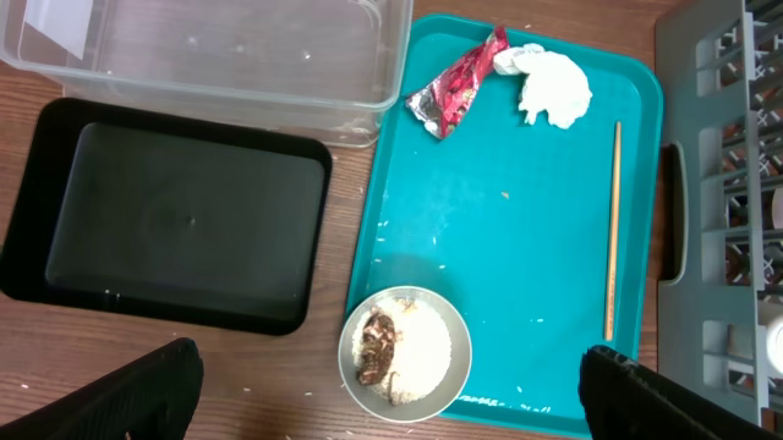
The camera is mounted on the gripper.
- fingertip-to-white tissue at (556,91) lateral offset: 167 mm right.
- the red wrapper at (438,104) target offset from fingertips: 46 mm right, 1 mm up, 345 mm forward.
- lateral correction for the black tray at (166,218): Left.
- the white tissue at (556,91) vertical alignment error from the gripper's centerline, hand camera: 14 mm up.
- L/R offset from the jaws to the teal tray at (507,254): 120 mm right.
